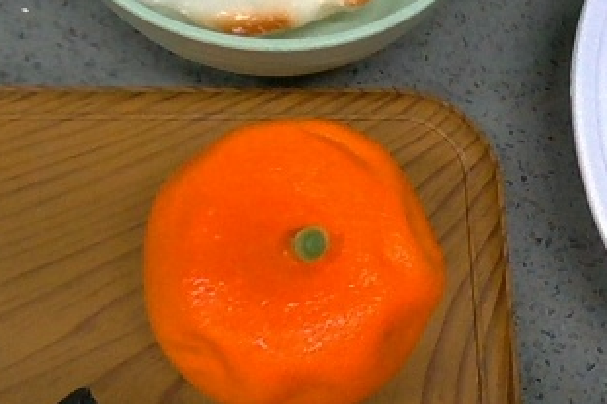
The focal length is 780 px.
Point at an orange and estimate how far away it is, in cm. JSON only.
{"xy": [293, 266], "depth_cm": 17.1}
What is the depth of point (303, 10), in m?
0.236
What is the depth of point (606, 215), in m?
0.221
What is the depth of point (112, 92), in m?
0.238
